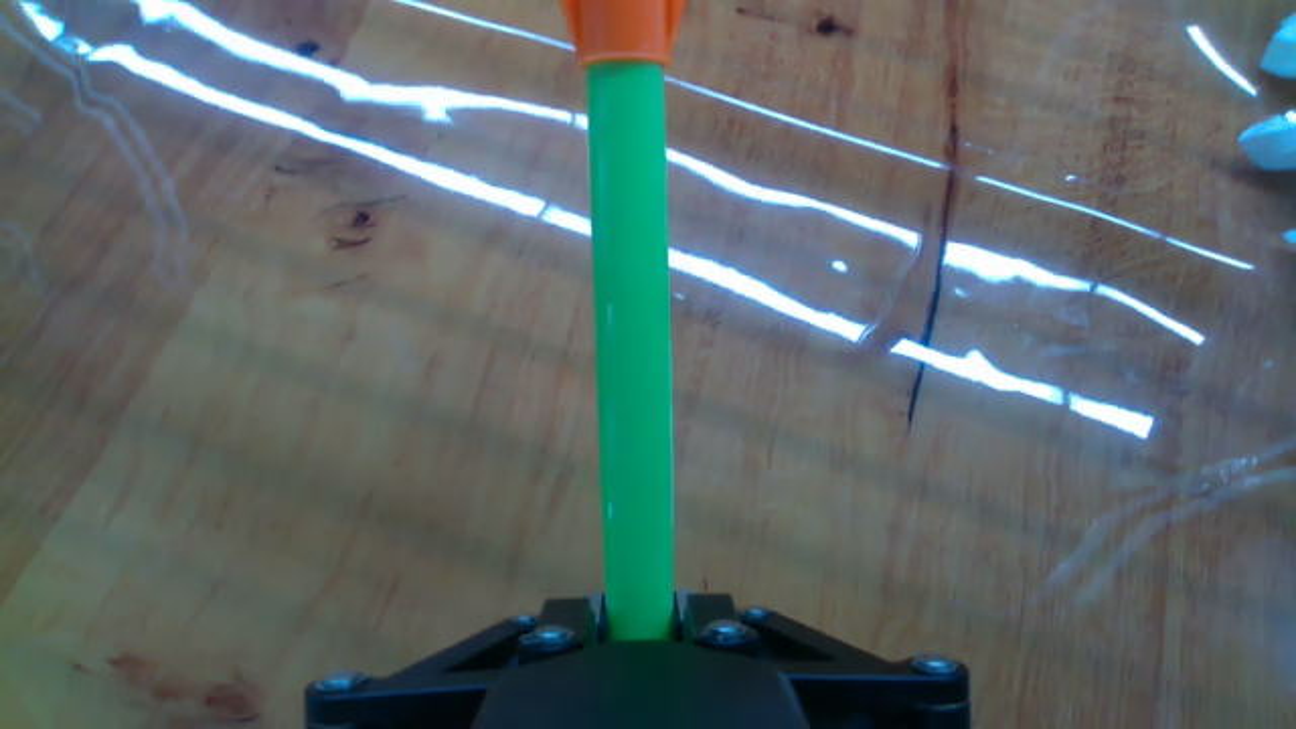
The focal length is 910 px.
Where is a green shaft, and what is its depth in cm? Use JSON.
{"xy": [628, 84], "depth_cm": 13.8}
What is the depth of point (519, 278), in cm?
36.2
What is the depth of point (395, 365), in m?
0.343
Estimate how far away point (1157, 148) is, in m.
0.415
